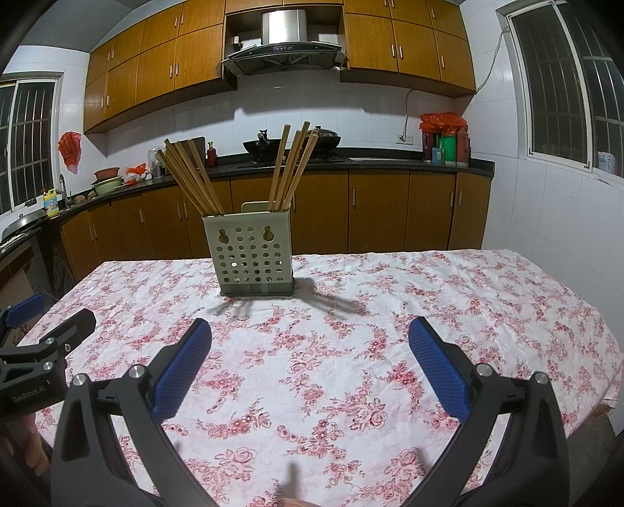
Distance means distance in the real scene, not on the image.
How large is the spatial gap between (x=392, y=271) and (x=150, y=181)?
2.02 m

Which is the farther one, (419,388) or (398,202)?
(398,202)

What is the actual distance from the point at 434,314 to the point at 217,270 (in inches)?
13.93

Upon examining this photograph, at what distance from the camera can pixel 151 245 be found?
1615mm

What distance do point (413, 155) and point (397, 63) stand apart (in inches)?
33.79

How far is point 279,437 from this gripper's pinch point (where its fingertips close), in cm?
14.4

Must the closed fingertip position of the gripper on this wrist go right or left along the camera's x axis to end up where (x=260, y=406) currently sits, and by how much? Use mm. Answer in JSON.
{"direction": "left", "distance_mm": 52}

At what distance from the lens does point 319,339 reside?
0.979 ft

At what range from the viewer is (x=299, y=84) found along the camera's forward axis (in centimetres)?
166.5

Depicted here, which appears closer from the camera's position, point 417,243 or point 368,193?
point 368,193

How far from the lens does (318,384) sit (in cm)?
23.3

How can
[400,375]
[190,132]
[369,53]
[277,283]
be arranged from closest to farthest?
[400,375] < [277,283] < [369,53] < [190,132]

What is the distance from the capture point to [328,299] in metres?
0.38

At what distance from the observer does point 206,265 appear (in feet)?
1.65

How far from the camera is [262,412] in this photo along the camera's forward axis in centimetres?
19.9

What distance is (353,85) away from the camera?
1665mm

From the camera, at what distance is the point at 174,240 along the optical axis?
1.60 meters

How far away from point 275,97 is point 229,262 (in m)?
1.90

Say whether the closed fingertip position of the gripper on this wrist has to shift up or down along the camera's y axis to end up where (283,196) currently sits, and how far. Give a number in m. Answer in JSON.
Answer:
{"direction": "up", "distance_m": 0.116}

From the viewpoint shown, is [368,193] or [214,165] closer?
[368,193]

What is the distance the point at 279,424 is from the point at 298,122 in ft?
6.75

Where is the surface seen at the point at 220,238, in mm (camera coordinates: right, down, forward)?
(-139, -24, 350)

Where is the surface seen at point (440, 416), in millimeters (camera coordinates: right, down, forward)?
(131, 164, 175)

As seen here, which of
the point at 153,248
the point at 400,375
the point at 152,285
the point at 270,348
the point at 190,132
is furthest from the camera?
the point at 190,132

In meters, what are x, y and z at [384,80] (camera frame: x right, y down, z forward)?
(0.614, -1.439, 1.532)

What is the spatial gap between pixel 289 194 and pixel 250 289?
6.84 inches

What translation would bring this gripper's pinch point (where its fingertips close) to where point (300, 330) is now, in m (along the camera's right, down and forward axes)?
(-0.014, 0.067, 0.186)
